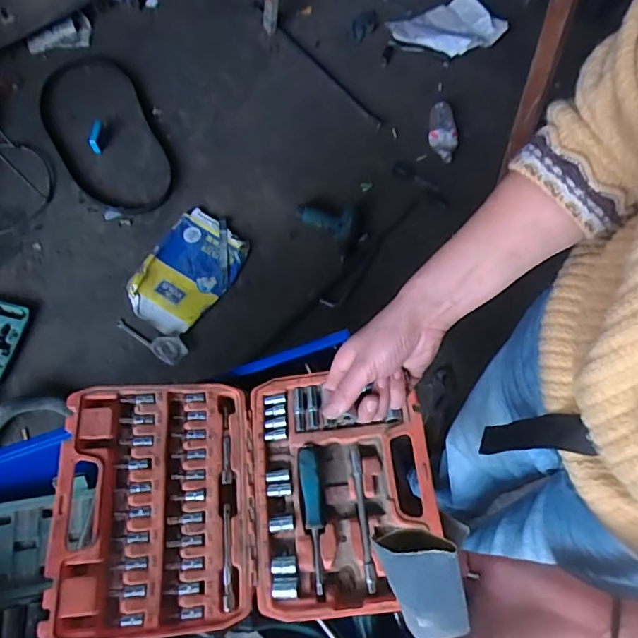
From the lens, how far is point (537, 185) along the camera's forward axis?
15.37 inches

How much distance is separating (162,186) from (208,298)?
0.351m

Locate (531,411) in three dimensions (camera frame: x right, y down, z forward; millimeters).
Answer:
(212, 93, 507)

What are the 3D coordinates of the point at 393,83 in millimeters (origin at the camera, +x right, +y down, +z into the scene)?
(254, -802, 1727)

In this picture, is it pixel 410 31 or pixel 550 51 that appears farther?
pixel 410 31

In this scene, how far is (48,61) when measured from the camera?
1416mm

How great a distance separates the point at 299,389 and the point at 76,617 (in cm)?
30.2

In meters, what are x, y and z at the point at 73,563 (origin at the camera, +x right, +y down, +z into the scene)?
(-0.233, 0.232, 0.480)

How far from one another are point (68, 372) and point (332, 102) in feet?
3.614

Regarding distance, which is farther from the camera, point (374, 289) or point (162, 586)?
point (374, 289)

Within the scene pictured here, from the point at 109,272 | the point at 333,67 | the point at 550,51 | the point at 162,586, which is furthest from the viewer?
the point at 333,67

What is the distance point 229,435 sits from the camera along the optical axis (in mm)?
566

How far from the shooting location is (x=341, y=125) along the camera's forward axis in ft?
5.251

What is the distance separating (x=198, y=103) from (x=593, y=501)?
4.713ft

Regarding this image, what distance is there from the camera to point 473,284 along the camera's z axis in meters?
0.422

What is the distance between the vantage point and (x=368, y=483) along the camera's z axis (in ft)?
1.779

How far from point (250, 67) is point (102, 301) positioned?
81.7cm

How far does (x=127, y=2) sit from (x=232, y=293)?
916 mm

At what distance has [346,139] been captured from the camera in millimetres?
1585

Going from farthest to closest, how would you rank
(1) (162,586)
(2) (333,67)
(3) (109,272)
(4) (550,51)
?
(2) (333,67) > (3) (109,272) > (4) (550,51) > (1) (162,586)

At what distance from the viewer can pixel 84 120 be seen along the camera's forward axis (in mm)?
1441

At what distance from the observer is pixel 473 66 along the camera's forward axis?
1.789 metres

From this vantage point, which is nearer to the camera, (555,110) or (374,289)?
(555,110)
